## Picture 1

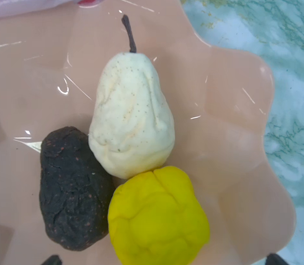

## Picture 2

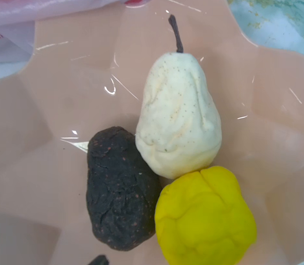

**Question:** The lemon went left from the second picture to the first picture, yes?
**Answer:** Yes.

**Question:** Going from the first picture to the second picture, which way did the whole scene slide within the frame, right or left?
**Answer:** Right.

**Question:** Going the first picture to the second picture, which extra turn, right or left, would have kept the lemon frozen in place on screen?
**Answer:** Right.

